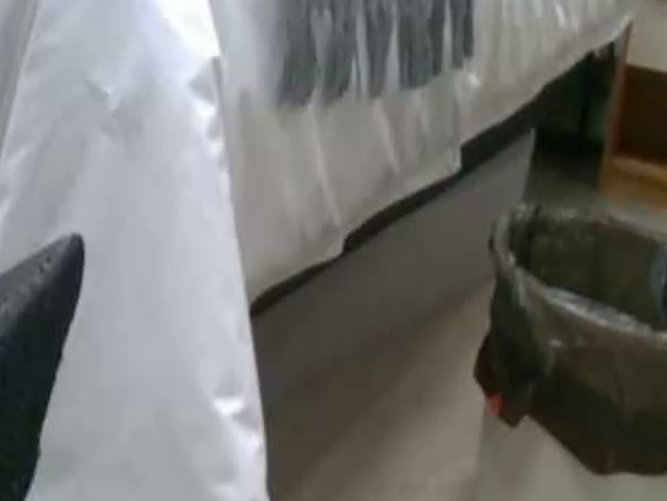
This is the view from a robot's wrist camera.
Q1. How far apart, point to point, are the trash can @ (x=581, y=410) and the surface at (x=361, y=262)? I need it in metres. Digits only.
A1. 0.411

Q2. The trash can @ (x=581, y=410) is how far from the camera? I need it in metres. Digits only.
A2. 0.632

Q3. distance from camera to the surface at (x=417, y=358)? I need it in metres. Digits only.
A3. 1.054

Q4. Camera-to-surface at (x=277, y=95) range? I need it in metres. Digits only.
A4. 0.564

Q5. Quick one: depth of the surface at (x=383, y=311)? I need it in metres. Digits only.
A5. 1.075

